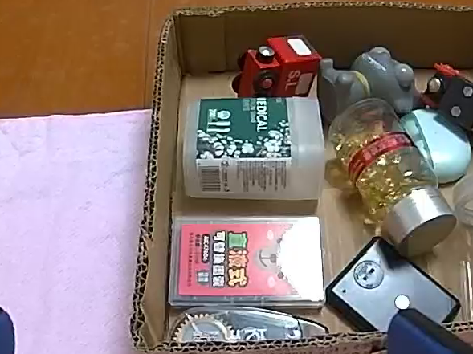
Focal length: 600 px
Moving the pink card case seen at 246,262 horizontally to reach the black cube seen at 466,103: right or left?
Right

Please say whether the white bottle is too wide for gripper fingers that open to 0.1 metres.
No

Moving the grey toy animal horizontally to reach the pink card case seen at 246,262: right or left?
Left

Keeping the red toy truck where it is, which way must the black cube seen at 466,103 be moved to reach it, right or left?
Left

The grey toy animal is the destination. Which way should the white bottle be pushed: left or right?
Right

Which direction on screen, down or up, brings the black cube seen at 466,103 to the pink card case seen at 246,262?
Down

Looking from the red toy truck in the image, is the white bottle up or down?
Down

